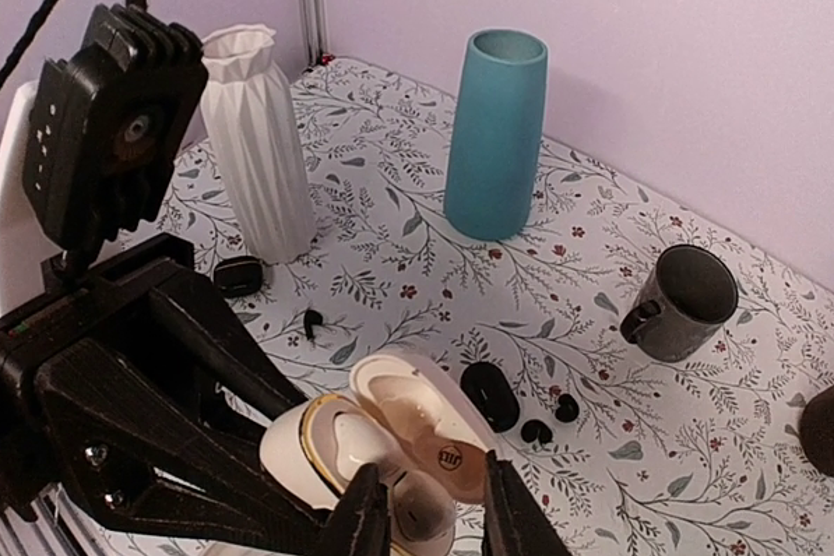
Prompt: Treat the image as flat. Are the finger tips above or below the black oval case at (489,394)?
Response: The finger tips appear below the black oval case at (489,394) in the image.

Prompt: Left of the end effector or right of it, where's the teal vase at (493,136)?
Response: right

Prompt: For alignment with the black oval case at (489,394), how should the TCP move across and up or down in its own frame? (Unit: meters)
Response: Shift 0.052m right and 0.196m down.

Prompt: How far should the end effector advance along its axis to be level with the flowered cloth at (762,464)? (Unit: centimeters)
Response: The flowered cloth at (762,464): 16.0cm.

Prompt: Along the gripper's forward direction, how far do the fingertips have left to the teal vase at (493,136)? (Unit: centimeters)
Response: 35.7cm along the approach axis.

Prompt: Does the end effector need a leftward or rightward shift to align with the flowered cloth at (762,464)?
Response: right

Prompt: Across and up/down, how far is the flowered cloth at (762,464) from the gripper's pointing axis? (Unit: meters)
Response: Shift 0.327m right and 0.263m down.

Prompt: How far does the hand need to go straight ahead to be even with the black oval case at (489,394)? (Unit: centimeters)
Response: 23.0cm more.

